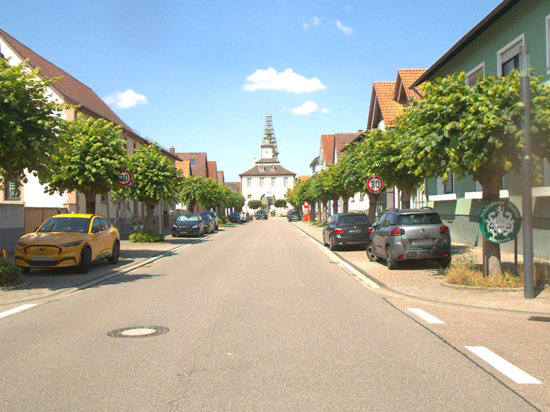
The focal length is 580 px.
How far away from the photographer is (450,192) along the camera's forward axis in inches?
1060

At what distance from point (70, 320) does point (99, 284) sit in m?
5.54

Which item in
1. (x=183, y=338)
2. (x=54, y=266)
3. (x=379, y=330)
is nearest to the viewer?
(x=183, y=338)

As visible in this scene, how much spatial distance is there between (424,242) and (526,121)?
18.5 feet

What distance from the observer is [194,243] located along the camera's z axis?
1239 inches

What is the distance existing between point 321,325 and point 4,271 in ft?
27.9

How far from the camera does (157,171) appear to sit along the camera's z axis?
2955 centimetres

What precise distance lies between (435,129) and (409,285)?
3.32m

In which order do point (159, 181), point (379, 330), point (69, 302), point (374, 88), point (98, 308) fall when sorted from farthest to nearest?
1. point (374, 88)
2. point (159, 181)
3. point (69, 302)
4. point (98, 308)
5. point (379, 330)

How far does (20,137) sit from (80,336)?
7.27 meters

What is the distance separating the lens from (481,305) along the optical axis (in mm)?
10048

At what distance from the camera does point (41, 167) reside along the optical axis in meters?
14.3

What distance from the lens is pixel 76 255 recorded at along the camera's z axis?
15.8m

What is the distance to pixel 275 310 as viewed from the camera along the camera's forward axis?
9.02m

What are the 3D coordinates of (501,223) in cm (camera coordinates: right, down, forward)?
(482, 35, 1228)

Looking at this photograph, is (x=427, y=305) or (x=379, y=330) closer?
(x=379, y=330)

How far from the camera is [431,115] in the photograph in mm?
12537

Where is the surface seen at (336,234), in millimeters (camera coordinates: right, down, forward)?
(2474, 1092, 23101)

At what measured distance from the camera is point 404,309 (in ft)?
31.3

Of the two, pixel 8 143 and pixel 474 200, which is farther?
pixel 474 200

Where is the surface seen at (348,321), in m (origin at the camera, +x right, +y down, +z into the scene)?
(1.04, 1.58, 8.24)

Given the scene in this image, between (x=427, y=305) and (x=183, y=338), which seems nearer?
(x=183, y=338)

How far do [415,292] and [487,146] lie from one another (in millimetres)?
3122
